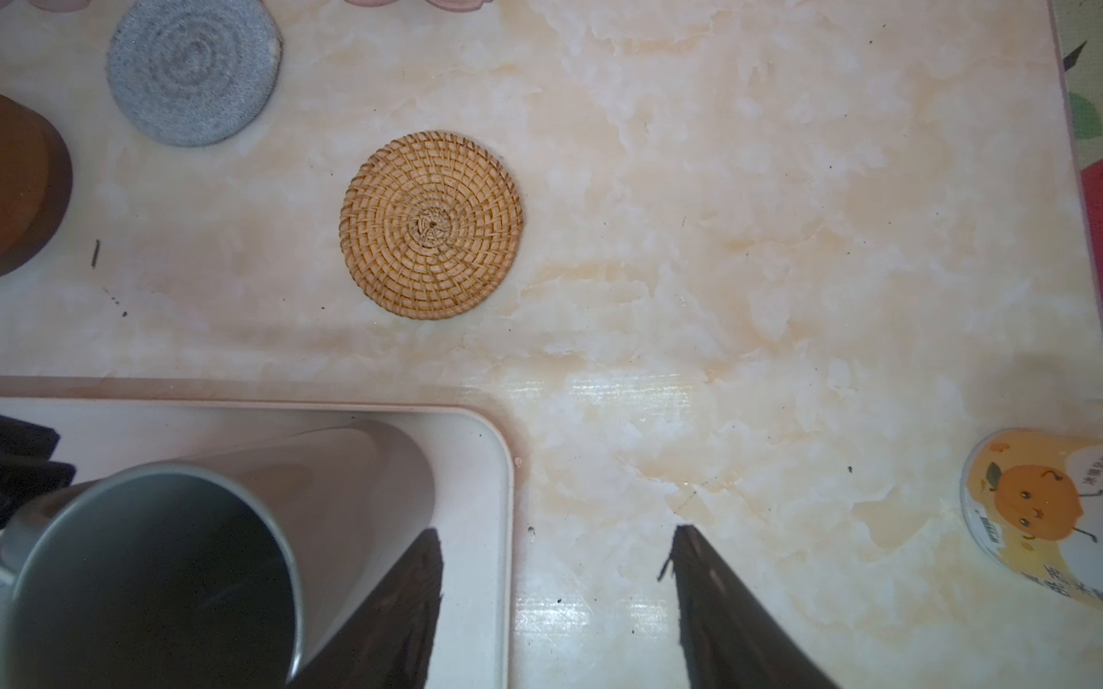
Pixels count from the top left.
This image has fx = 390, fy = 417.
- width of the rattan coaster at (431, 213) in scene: 107 millimeters
